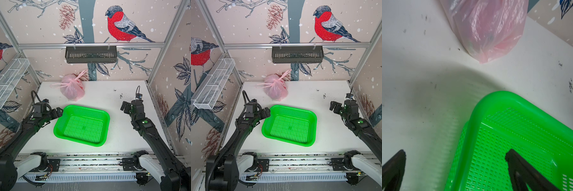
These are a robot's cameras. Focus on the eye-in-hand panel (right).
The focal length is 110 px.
Is point column 498, row 176 or point column 501, row 52 the nearer one?
(A) point column 498, row 176
(B) point column 501, row 52
Answer:
A
In terms of distance from the camera, does point column 501, row 88 exceed the fruit at column 488, row 38?
(A) No
(B) Yes
Answer:
B
how much deeper in the frame is point column 485, row 52 than point column 420, row 114
(A) 2.3 cm
(B) 4.2 cm
(C) 7.9 cm
Answer:
C
How far does the camera sit from point column 533, row 145?
(A) 62.7 cm
(B) 30.6 cm
Answer:
B
